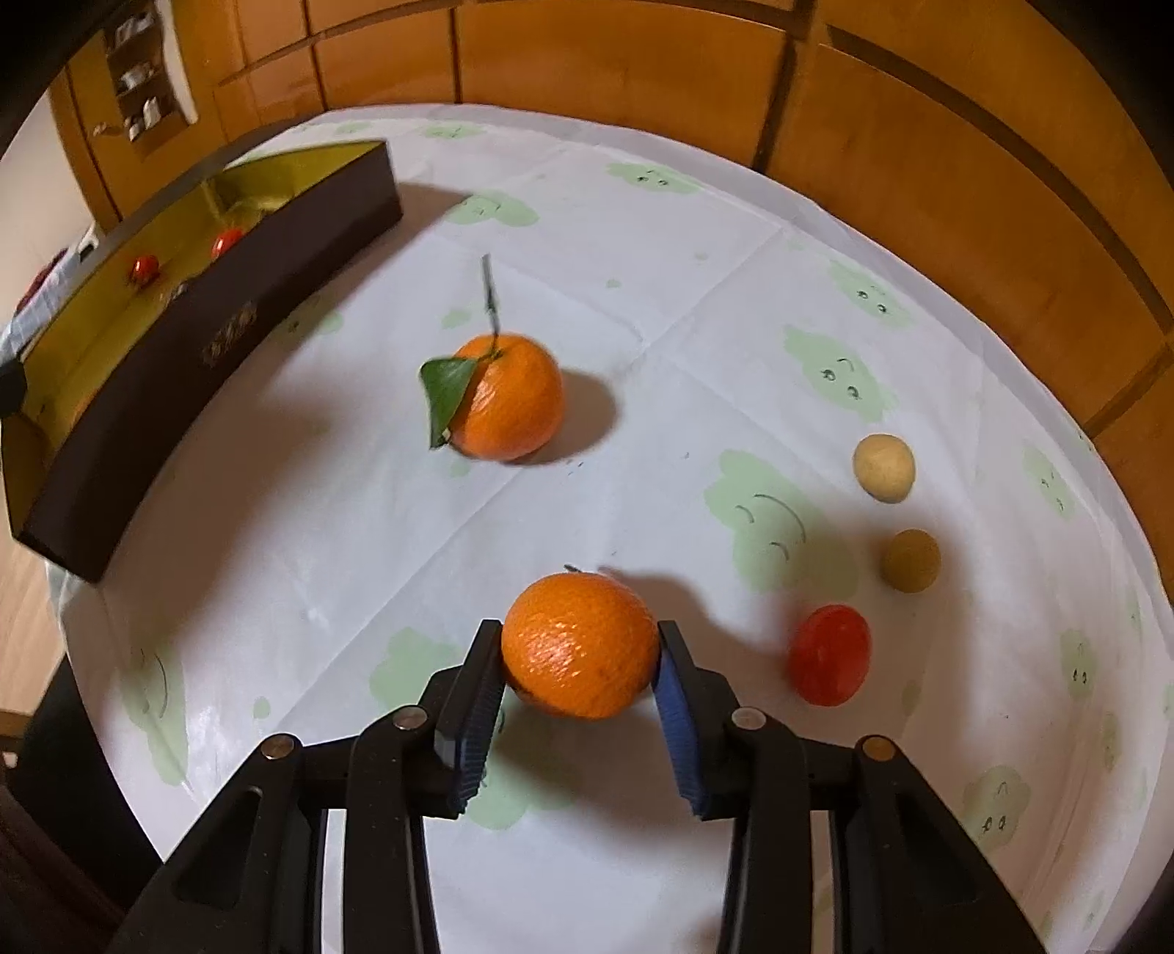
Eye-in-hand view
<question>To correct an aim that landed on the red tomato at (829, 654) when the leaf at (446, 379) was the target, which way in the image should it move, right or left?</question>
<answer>Left</answer>
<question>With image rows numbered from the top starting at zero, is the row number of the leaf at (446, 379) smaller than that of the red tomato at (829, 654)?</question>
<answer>Yes</answer>
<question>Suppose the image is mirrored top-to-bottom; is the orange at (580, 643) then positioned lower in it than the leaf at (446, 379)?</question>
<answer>No</answer>
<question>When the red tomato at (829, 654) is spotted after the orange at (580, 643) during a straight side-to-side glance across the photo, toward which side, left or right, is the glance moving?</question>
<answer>Right</answer>
